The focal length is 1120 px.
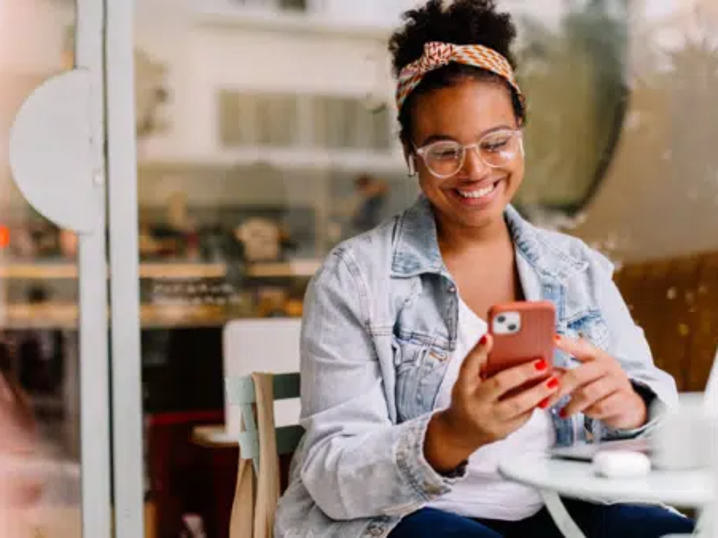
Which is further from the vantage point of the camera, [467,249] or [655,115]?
[655,115]

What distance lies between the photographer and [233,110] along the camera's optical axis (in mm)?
5392

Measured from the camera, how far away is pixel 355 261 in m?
2.03

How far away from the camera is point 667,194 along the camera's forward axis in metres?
4.17

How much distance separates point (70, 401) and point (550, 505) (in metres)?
1.73

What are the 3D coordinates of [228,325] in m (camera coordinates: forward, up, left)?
(4.48, -0.23, 0.52)

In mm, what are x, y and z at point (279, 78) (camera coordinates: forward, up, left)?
(5411, 920, 384)

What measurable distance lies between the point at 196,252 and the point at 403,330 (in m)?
3.28

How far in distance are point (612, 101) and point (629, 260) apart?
32.7 inches

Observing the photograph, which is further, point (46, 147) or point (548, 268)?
point (46, 147)

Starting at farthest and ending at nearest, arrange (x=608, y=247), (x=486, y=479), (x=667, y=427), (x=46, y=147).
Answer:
(x=608, y=247)
(x=46, y=147)
(x=486, y=479)
(x=667, y=427)

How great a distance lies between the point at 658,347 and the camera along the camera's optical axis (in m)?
3.60

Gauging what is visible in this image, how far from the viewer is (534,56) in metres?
4.66

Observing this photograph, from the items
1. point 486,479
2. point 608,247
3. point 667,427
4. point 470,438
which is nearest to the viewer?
point 667,427

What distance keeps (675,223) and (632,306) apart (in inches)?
21.3

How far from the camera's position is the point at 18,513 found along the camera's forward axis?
10.1 ft

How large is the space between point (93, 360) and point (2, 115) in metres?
0.73

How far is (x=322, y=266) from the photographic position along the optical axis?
6.72 ft

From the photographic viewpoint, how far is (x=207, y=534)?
4536 mm

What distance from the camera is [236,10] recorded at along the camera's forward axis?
5.39 m

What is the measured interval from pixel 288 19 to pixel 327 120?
514 millimetres

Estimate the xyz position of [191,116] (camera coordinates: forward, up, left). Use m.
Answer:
(5.26, 0.71, 0.78)

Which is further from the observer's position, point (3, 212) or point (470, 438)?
point (3, 212)
